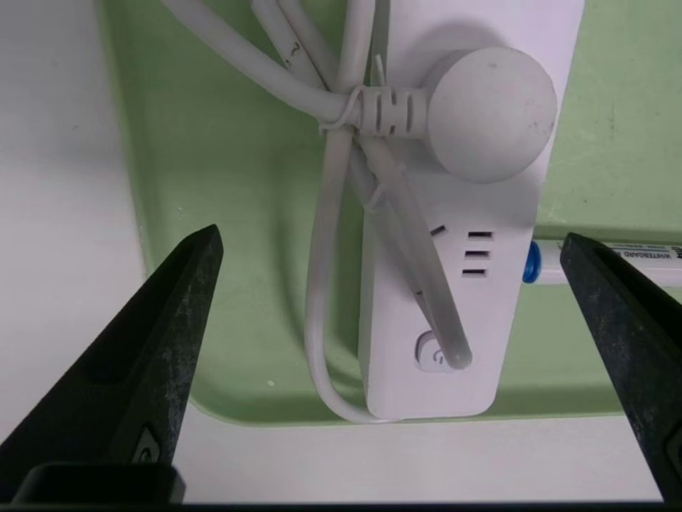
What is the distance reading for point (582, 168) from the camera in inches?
6.25

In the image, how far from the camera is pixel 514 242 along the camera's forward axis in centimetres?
13.7

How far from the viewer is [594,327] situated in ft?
0.342

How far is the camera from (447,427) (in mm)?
215

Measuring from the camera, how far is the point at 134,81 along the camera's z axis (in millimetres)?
141

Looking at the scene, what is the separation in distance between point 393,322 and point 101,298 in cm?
11.2

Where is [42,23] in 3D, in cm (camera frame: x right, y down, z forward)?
(-8.6, -6.7, 13.4)

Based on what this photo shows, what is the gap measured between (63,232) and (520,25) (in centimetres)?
15.8

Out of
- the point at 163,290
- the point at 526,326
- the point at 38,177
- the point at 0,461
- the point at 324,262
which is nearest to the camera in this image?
the point at 0,461

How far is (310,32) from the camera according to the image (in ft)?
0.390

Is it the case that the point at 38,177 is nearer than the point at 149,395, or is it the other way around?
the point at 149,395

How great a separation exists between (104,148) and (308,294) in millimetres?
83

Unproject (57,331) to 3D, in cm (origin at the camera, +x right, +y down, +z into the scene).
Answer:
(-11.1, 2.9, 18.1)

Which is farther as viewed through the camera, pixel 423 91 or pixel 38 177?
pixel 38 177

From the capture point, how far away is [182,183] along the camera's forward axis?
0.155 metres

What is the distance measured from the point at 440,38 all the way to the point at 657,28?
84 millimetres

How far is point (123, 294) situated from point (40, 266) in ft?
0.098

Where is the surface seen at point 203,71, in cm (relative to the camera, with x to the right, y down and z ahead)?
(-4.2, -5.6, 14.0)

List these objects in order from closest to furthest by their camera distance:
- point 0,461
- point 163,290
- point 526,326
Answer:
point 0,461 → point 163,290 → point 526,326

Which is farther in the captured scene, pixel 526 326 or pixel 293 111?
pixel 526 326

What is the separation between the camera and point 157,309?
89 millimetres

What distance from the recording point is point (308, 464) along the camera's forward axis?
22.2 centimetres

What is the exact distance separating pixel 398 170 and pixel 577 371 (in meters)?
0.148
